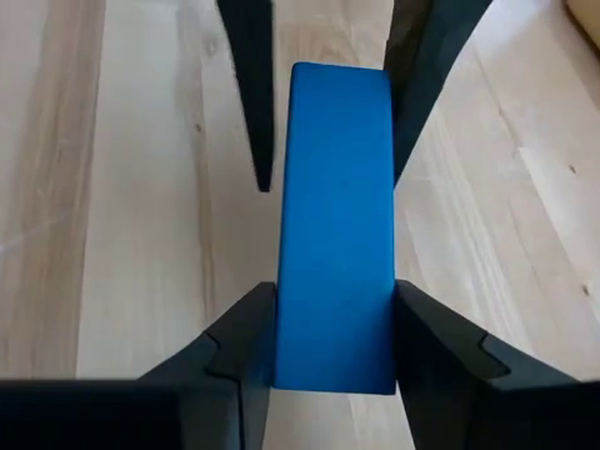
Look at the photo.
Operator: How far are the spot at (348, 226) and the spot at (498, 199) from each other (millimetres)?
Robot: 152 mm
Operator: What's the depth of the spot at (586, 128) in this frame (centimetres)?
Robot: 27.8 cm
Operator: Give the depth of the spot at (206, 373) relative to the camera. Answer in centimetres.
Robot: 6.1 cm
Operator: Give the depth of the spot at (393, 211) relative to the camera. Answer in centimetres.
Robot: 10.6 cm
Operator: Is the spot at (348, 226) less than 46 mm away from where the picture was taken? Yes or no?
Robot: No
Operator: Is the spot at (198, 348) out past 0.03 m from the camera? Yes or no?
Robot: Yes
